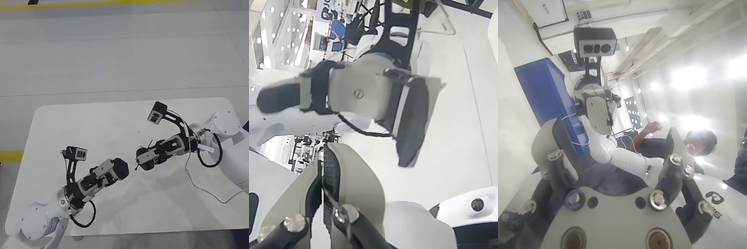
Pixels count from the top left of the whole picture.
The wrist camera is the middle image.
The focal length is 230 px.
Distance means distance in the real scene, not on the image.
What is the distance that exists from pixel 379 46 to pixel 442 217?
88.9cm

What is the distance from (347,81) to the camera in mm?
209

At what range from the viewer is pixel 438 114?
1.891m

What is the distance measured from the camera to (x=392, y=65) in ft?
0.761

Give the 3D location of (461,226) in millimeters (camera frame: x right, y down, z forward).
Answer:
(313, 360, 851)

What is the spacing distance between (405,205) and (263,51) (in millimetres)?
6212

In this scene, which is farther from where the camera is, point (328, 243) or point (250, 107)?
point (250, 107)

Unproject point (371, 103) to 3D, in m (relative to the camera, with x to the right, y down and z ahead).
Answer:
(-0.001, -0.018, 0.208)

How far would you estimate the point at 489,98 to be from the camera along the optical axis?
1470mm

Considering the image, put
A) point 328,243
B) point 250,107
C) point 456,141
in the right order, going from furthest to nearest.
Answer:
point 456,141 → point 250,107 → point 328,243

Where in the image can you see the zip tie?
(333, 200)

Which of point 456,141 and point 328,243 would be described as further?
point 456,141

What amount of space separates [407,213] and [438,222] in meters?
0.080

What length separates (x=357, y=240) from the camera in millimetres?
74

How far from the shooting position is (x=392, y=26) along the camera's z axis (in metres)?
0.255

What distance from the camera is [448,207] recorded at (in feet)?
3.184

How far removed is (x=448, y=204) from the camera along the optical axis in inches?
38.79
